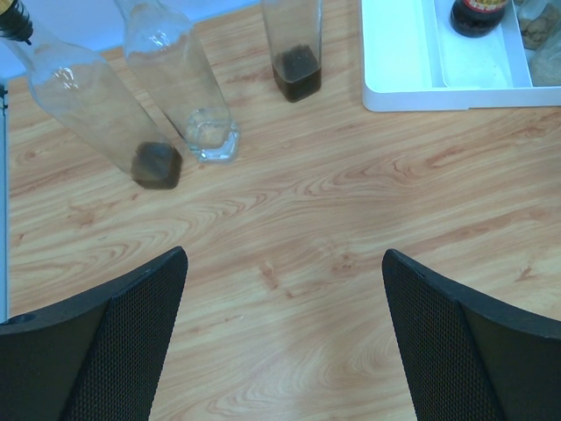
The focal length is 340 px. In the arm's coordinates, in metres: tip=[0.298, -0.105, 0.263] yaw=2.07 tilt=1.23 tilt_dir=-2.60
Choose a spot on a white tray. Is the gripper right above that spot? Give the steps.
White tray: pixel (422, 66)
Spot straight below the gripper: (311, 312)
Offset right in the image ≈ 0.160 m
Offset up in the image ≈ 0.323 m
Image right, in the arm's axes = (cos(yaw), sin(yaw)) = (cos(2.07), sin(2.07)) = (-0.479, 0.878)
Image up, in the arm's axes = (-sin(yaw), cos(yaw)) = (-0.878, -0.479)
Move = offset right · image right + offset up · image up = 0.160 · (-0.479, 0.878) + 0.323 · (-0.878, -0.479) = (-0.360, -0.014) m
Target = tip + move = (0.298, -0.105) + (-0.360, -0.014) = (-0.062, -0.119) m
Length of the move = √((-0.360)² + (-0.014)²) = 0.360 m
Lined up (within 0.02 m)? 0.360 ≥ 0.02, so no
